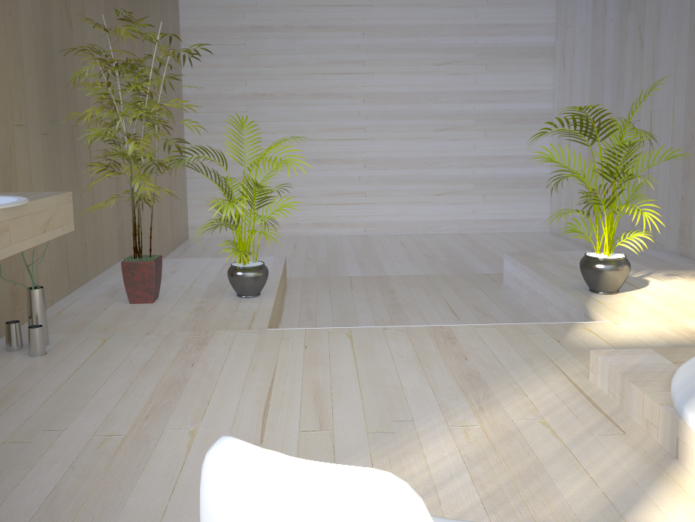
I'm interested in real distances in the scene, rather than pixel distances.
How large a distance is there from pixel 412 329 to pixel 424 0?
18.5 ft

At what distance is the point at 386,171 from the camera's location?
8.25 m

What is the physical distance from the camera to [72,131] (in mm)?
4380

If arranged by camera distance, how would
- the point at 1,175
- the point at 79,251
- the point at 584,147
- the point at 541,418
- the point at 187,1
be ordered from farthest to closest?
the point at 187,1 → the point at 584,147 → the point at 79,251 → the point at 1,175 → the point at 541,418

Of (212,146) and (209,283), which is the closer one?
(209,283)

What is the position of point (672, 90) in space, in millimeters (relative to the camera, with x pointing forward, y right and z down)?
(5418, 2676, -1400)

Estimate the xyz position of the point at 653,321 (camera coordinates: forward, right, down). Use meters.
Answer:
(3.59, 1.63, 0.32)

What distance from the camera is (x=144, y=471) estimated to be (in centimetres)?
208

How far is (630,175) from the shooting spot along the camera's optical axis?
3.84 metres

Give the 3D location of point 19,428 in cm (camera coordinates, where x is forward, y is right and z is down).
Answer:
(238, -116, 59)

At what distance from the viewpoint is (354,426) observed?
7.79 feet

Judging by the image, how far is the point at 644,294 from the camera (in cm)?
417

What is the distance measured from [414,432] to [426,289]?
3192 mm

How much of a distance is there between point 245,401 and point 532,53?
268 inches

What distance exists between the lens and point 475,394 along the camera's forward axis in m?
2.64

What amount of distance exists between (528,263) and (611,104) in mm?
2437

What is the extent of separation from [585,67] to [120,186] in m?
5.01

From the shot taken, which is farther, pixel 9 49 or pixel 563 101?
pixel 563 101

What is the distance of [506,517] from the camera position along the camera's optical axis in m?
1.82

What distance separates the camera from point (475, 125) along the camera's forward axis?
8187mm

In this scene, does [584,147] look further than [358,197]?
No

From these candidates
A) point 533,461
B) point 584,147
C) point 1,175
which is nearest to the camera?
point 533,461

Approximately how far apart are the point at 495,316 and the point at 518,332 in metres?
1.27
